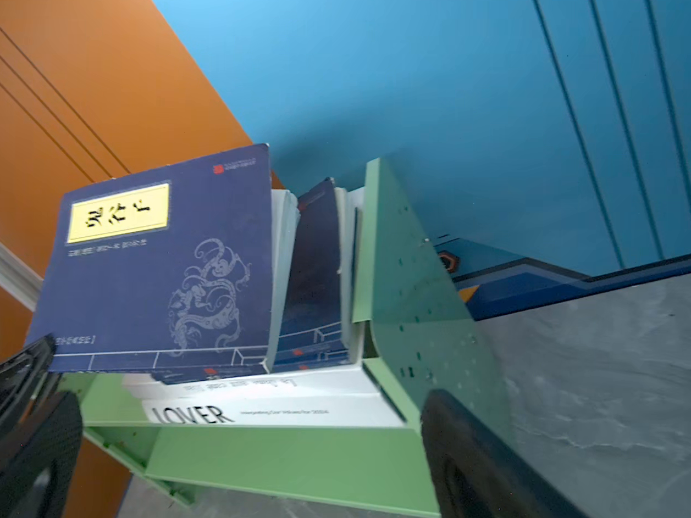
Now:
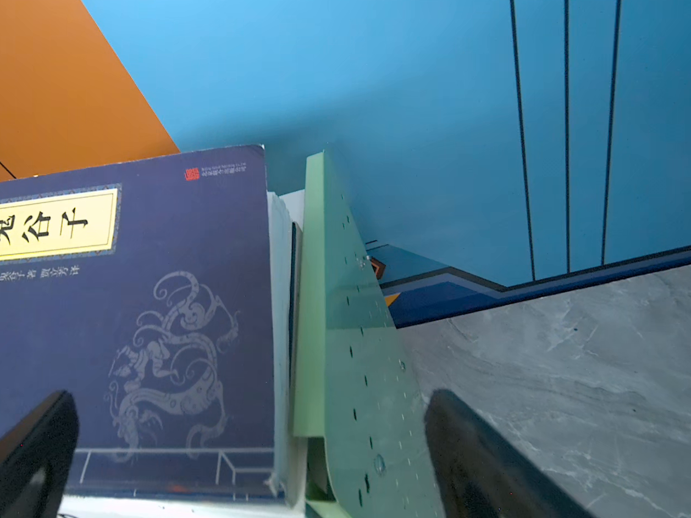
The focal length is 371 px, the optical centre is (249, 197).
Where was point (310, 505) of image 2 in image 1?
[364, 362]
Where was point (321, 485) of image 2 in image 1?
[373, 349]
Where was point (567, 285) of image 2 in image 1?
[662, 274]
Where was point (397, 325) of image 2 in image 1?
[477, 318]
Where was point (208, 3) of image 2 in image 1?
[290, 59]
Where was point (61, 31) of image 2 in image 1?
[189, 92]
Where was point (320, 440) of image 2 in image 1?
[368, 322]
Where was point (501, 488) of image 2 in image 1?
on the gripper
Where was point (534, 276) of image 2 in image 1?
[622, 264]
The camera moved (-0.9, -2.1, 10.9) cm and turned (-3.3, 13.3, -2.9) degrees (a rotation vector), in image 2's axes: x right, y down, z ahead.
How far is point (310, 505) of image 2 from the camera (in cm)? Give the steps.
In image 1: (364, 362)
Lens distortion: small, but non-square pixels can throw off triangulation
Depth by eye ≈ 13.3 cm
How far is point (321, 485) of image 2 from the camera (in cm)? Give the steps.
In image 1: (373, 349)
Lens distortion: small, but non-square pixels can throw off triangulation
Depth by eye ≈ 13.1 cm
